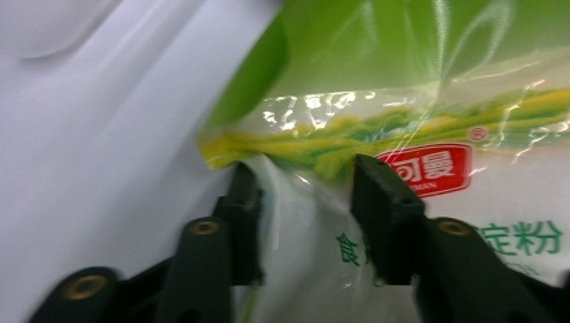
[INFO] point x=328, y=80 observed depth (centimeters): 11.0
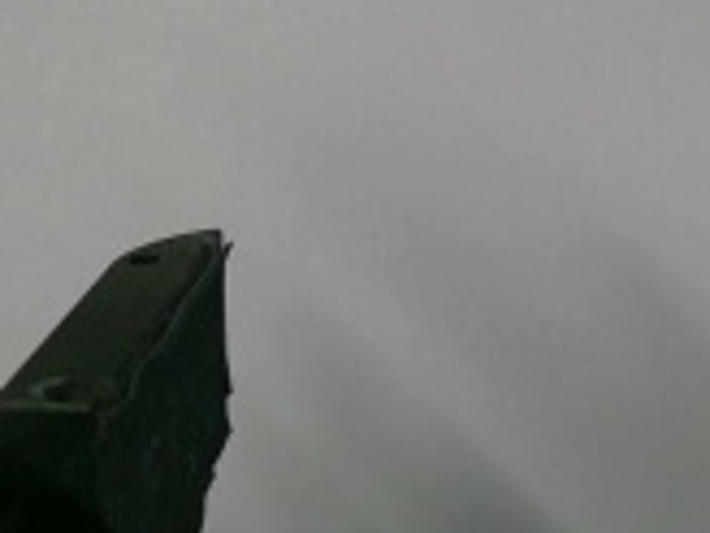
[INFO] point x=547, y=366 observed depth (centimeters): 15.1
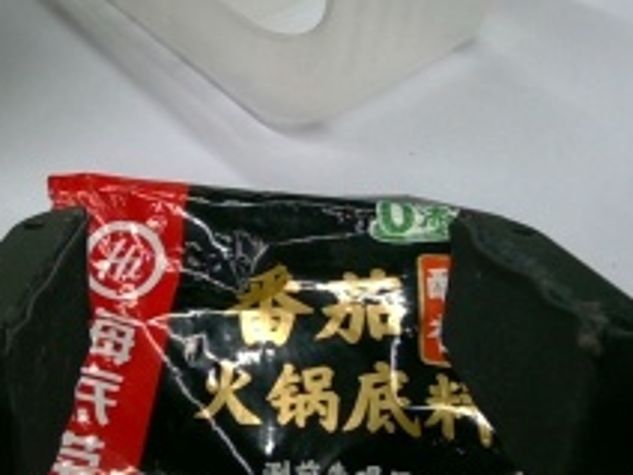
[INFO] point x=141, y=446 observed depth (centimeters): 15.9
